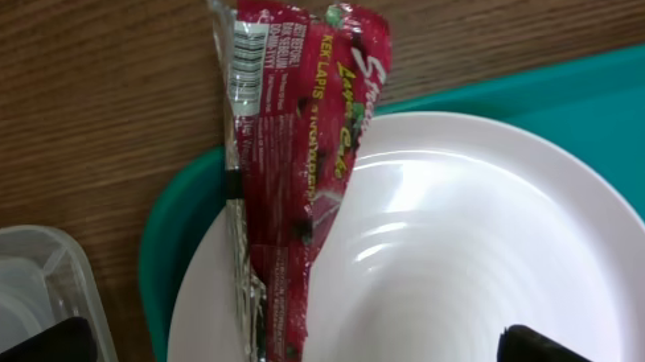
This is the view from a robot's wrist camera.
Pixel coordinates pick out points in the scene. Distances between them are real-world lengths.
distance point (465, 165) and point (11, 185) 19cm
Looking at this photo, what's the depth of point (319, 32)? 14cm
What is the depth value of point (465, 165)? 17cm
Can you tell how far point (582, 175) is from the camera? 16cm
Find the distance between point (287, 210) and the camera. 14cm
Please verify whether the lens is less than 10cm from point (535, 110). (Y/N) N
